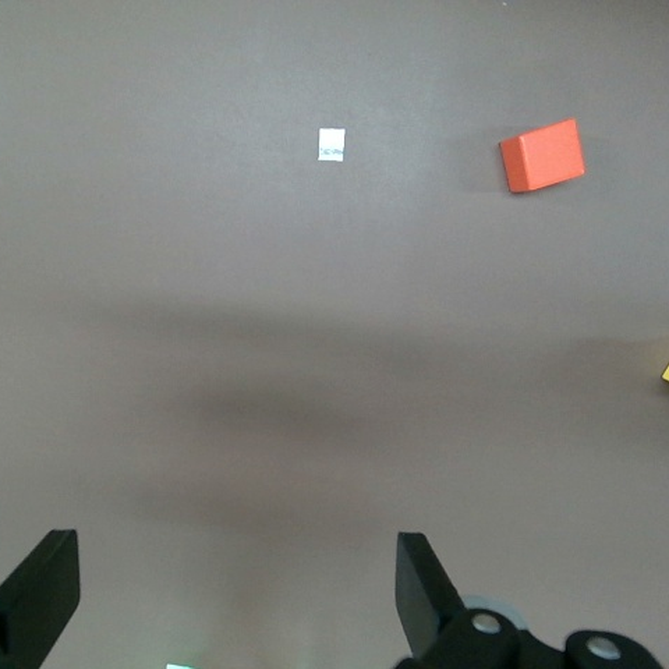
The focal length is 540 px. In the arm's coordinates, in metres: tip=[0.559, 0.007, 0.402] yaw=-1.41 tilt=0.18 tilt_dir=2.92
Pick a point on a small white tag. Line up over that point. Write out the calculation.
Small white tag: at (332, 138)
Where the gripper would land: (289, 300)
Error right in the image ≈ 0.044 m
Error up in the image ≈ 0.158 m
Image right, in the arm's axes = (cos(yaw), sin(yaw)) = (cos(-1.41), sin(-1.41)) = (0.160, -0.987)
Image up, in the arm's axes = (-sin(yaw), cos(yaw)) = (0.987, 0.160)
Move = error right × image right + error up × image up = 0.044 × (0.160, -0.987) + 0.158 × (0.987, 0.160) = (0.163, -0.018) m
Goal = tip + move = (0.559, 0.007) + (0.163, -0.018) = (0.722, -0.011) m
Distance to move = √(0.163² + (-0.018)²) = 0.164 m
Lined up already (within 0.02 m)? 0.164 ≥ 0.02, so no
